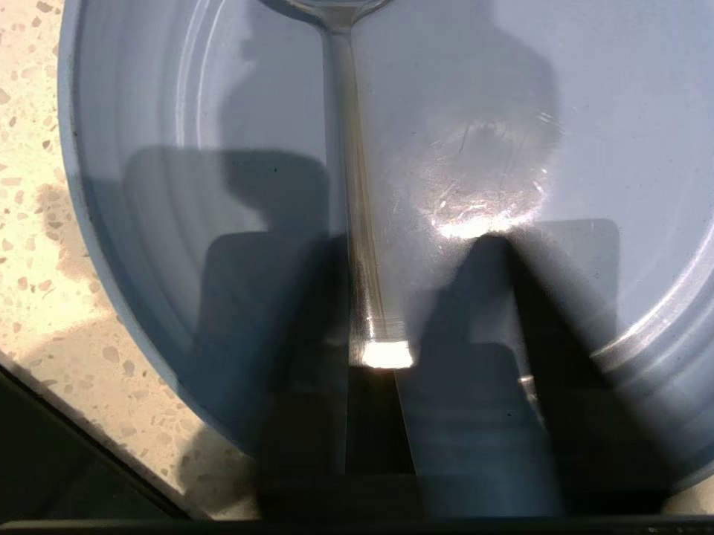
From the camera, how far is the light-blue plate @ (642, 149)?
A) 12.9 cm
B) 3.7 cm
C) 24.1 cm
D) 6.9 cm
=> A)
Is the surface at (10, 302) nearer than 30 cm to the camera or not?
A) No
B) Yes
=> B)
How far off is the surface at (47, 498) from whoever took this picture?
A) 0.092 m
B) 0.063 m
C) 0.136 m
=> C)
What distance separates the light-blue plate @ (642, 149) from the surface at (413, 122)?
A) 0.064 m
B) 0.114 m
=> A)
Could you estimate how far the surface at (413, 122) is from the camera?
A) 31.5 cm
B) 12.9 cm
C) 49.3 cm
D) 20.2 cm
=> B)
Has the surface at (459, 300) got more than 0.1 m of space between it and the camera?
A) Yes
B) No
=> A)
